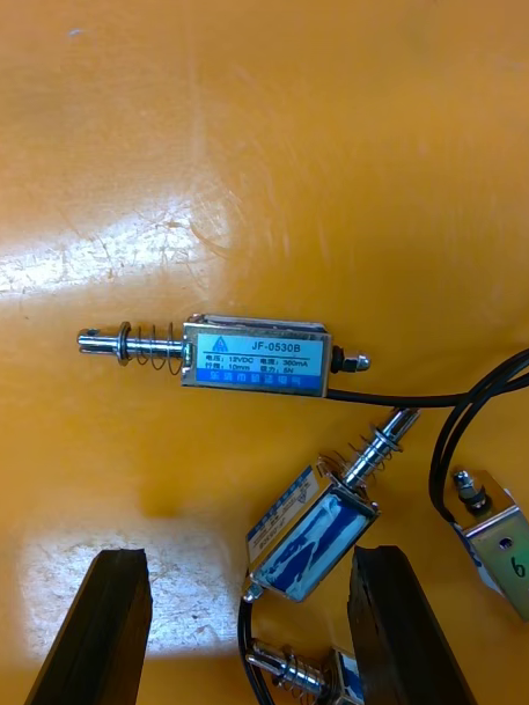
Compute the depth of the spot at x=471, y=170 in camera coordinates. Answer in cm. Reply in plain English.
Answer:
The spot at x=471, y=170 sits about 10 centimetres away.
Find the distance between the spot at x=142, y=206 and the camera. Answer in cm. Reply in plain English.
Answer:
Roughly 10 centimetres.
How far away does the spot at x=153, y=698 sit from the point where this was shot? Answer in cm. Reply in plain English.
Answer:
About 13 centimetres.
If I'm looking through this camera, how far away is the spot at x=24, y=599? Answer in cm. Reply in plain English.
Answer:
About 12 centimetres.
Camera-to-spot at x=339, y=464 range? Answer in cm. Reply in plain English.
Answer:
Close to 11 centimetres.
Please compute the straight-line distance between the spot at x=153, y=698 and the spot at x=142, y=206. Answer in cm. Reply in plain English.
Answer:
Best guess: 13 centimetres.
